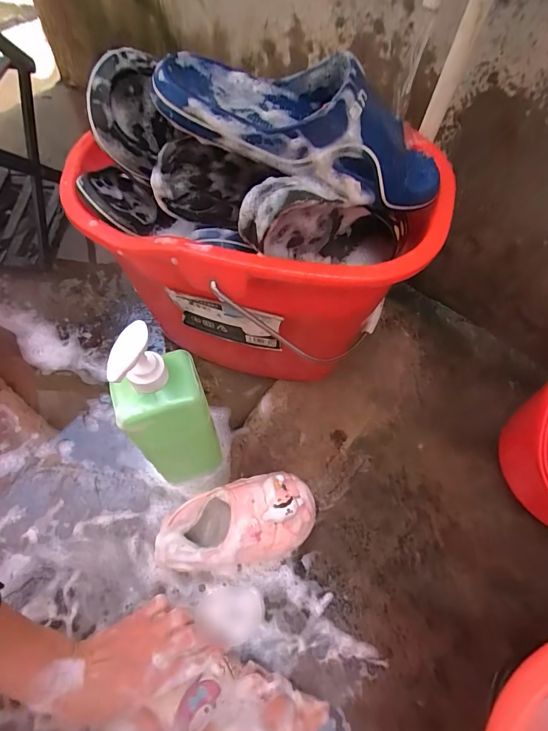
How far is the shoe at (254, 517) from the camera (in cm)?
47.9
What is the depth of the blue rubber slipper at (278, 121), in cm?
35.1
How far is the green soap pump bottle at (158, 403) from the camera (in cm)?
43.6
